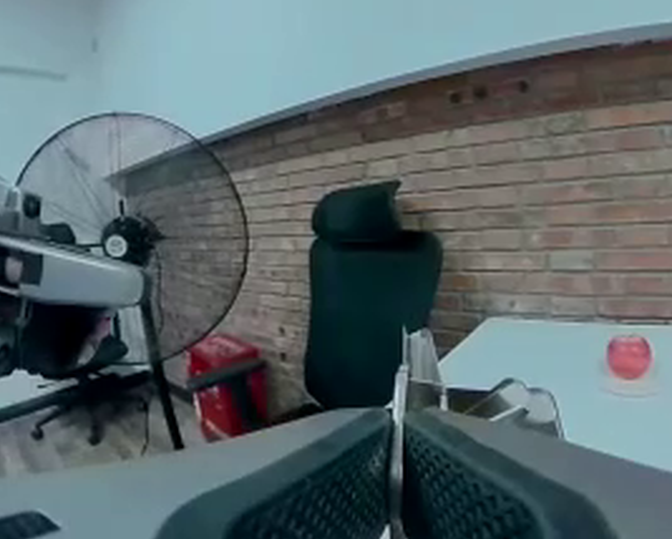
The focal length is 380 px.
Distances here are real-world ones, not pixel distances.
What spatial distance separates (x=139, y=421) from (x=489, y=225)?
232.5 cm

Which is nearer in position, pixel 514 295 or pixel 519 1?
pixel 519 1

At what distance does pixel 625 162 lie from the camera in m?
0.732

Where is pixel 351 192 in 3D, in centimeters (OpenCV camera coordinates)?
(4.3, -23.1, 113.9)

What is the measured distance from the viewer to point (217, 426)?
1769 mm

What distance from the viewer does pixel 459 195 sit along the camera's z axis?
103.3cm

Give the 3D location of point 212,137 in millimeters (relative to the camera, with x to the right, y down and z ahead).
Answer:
(-541, -559, 1578)

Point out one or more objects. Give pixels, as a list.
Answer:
- blade (408,361)

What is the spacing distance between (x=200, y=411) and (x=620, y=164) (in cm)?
202.1

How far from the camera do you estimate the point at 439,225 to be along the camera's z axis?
109.2 cm

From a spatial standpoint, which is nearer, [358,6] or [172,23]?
[358,6]

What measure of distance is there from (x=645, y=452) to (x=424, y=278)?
0.646m

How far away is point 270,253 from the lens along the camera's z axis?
5.305 feet

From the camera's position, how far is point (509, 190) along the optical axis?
0.936m

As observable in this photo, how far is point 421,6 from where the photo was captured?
0.858 metres

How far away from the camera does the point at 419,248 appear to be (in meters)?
0.994

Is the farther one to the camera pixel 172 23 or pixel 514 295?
pixel 172 23

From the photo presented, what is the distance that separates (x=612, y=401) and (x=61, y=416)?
2990 millimetres
